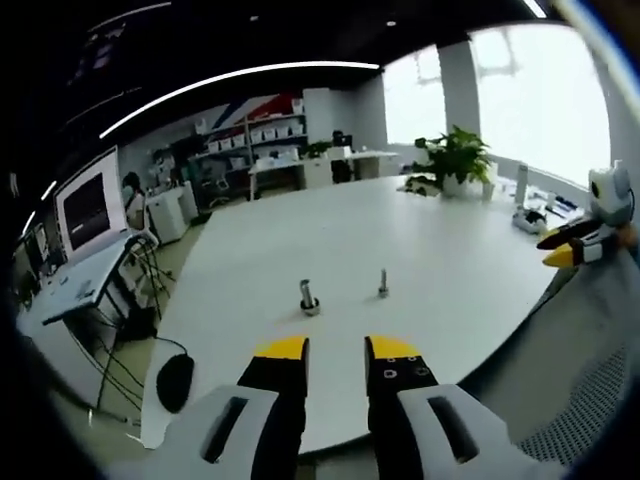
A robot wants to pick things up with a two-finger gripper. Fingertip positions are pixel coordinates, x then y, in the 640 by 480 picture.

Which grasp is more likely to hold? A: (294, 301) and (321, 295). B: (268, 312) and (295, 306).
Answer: A

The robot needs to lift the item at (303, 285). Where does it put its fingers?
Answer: [[290, 296], [324, 296]]

